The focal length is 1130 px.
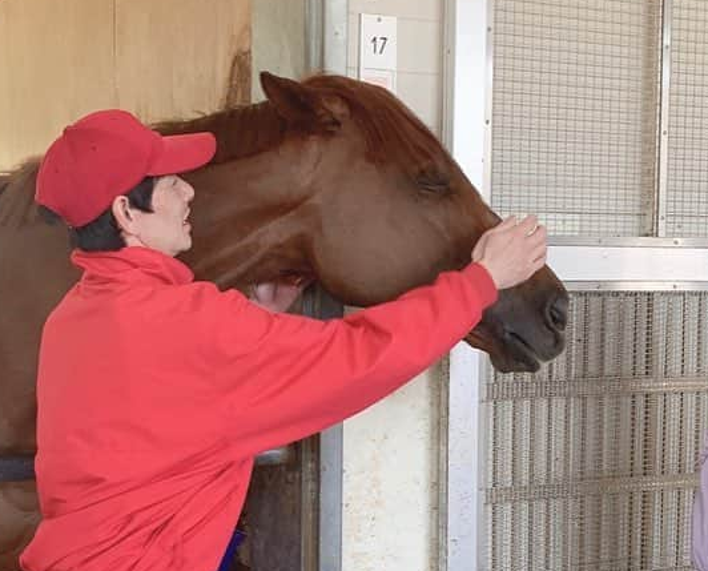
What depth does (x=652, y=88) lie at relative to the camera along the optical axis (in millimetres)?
2150

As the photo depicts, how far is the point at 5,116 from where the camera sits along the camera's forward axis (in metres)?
4.25

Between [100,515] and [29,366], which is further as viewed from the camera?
[29,366]

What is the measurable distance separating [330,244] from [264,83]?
0.87ft

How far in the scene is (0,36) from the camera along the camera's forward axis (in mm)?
4380

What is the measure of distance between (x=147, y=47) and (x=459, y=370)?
1.22 metres

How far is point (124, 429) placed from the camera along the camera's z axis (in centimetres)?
125

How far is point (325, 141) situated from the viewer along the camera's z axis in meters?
1.72

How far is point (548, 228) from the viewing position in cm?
206

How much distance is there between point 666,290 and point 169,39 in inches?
47.9

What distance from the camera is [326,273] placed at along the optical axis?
1.74 m

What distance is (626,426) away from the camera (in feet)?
7.06

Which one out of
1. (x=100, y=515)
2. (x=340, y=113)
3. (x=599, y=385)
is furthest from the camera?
(x=599, y=385)

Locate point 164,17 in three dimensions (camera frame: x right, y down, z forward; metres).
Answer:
(-0.43, -0.60, 2.59)

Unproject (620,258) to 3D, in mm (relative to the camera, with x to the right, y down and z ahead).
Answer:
(494, -49, 2095)

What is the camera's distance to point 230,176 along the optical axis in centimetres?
173

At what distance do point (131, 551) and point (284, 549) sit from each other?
0.77 m

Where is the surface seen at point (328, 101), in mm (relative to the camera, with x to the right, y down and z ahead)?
(-39, -273, 1702)

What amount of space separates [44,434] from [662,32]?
1.40 meters

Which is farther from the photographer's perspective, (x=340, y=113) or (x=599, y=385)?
(x=599, y=385)

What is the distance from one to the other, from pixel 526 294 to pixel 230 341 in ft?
1.90

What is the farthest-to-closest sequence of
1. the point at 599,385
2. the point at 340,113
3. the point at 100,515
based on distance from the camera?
the point at 599,385
the point at 340,113
the point at 100,515

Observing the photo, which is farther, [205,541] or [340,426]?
[340,426]
